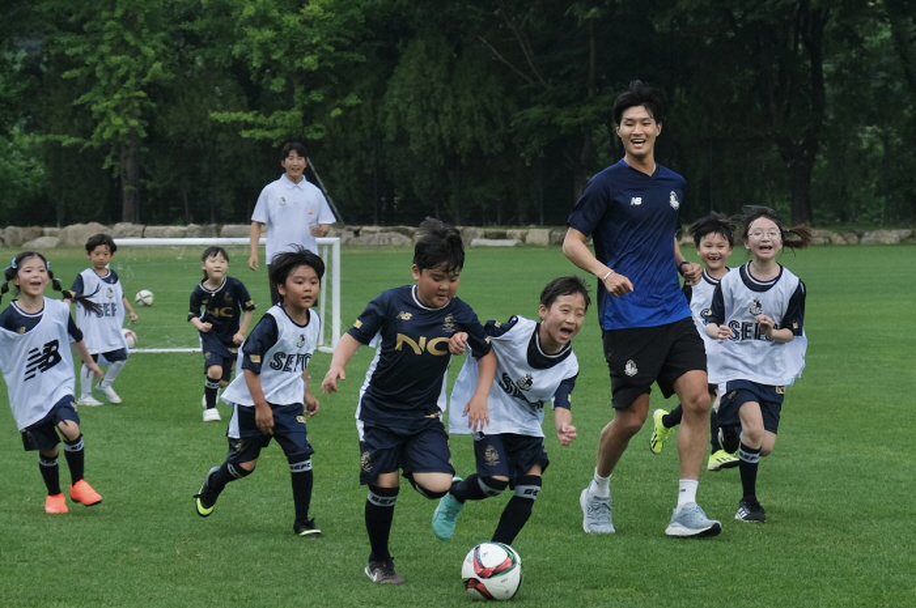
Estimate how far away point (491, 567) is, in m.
8.959
